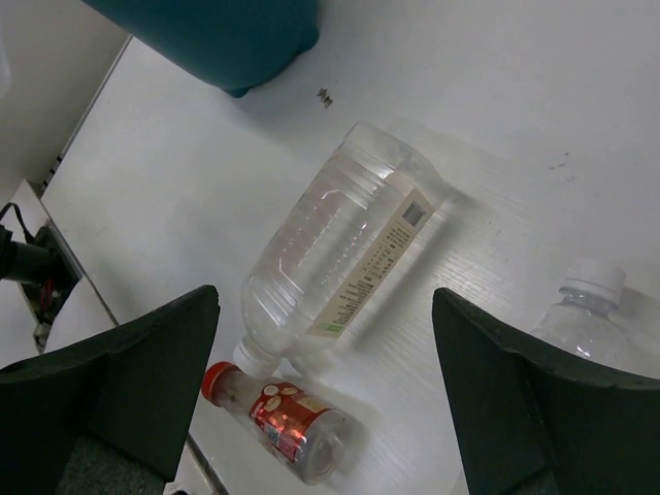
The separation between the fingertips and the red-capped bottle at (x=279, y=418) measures 8 inches.
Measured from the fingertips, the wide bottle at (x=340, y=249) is 6 inches away.
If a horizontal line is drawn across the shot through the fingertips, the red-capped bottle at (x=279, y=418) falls below it.
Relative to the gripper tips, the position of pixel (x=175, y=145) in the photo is higher.
